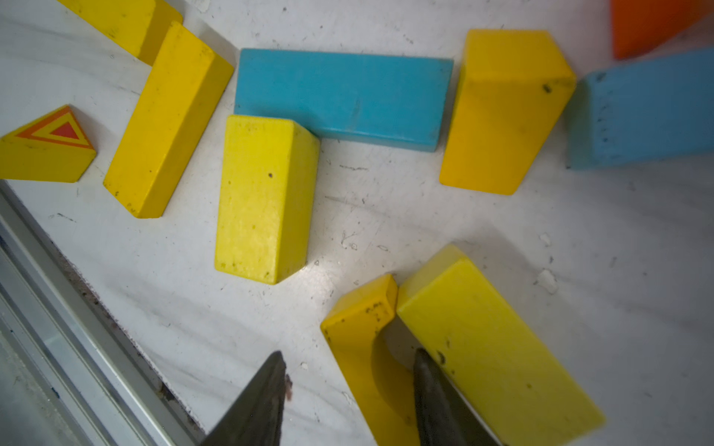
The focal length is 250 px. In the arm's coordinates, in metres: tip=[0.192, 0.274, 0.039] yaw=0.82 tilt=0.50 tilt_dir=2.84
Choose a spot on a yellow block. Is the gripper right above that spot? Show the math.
Yellow block: at (517, 79)
Spot straight below the gripper: (348, 364)
Gap right in the image ≈ 0.052 m
Gap up in the image ≈ 0.091 m
Image right, in the arm's axes = (cos(yaw), sin(yaw)) = (cos(0.82), sin(0.82)) = (0.682, 0.731)
Image up, in the arm's axes = (-sin(yaw), cos(yaw)) = (-0.731, 0.682)
Move = gap right · image right + gap up · image up = 0.052 · (0.682, 0.731) + 0.091 · (-0.731, 0.682) = (-0.031, 0.100) m
New position = tip + move = (0.192, 0.274) + (-0.031, 0.100) = (0.161, 0.374) m
Length of the move = √((-0.031)² + 0.100²) = 0.105 m
Lined up (within 0.02 m)? 0.105 ≥ 0.02, so no
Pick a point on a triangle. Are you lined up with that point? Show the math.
Triangle: at (63, 131)
Spot straight below the gripper: (348, 364)
Gap right in the image ≈ -0.173 m
Gap up in the image ≈ 0.097 m
Image right, in the arm's axes = (cos(yaw), sin(yaw)) = (cos(0.82), sin(0.82)) = (0.682, 0.731)
Image up, in the arm's axes = (-sin(yaw), cos(yaw)) = (-0.731, 0.682)
Move = gap right · image right + gap up · image up = -0.173 · (0.682, 0.731) + 0.097 · (-0.731, 0.682) = (-0.189, -0.060) m
New position = tip + move = (0.192, 0.274) + (-0.189, -0.060) = (0.003, 0.214) m
Length of the move = √((-0.189)² + (-0.060)²) = 0.198 m
Lined up (within 0.02 m)? 0.198 ≥ 0.02, so no
